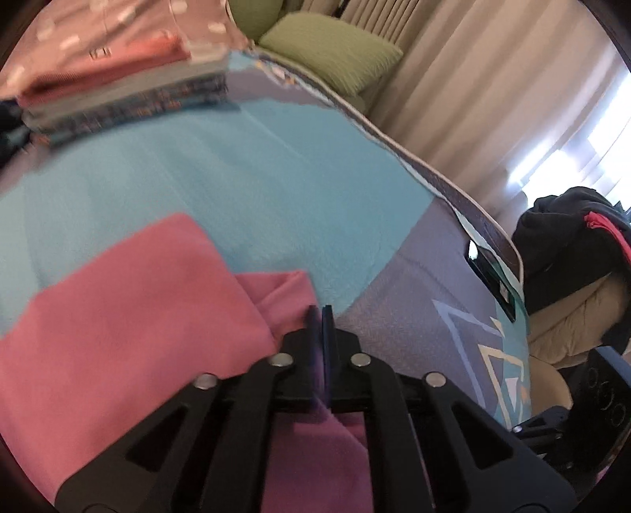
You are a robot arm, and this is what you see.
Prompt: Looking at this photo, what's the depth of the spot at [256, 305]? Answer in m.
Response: about 0.111 m

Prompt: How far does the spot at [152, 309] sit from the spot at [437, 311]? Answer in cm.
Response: about 18.9 cm

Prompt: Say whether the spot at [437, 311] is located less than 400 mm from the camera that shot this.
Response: yes

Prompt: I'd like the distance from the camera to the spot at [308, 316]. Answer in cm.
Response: about 11.2 cm

